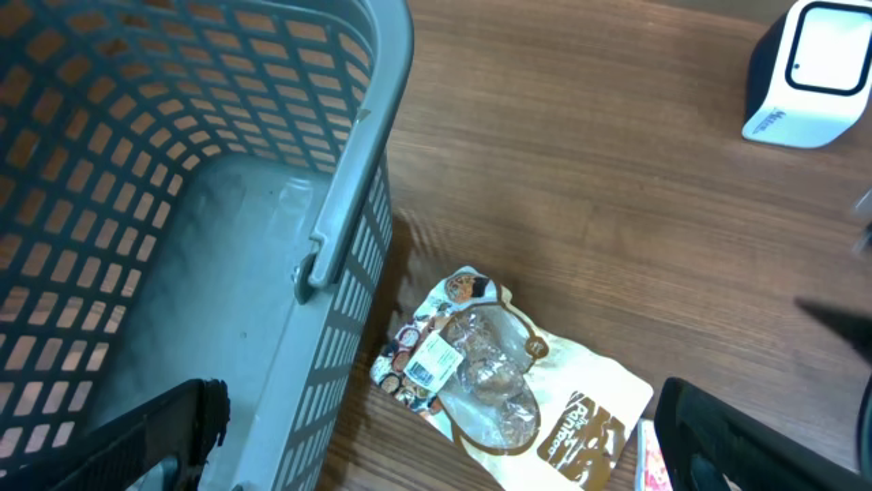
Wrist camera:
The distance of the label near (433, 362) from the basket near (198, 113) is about 0.32 m.
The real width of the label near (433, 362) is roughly 0.05 m.
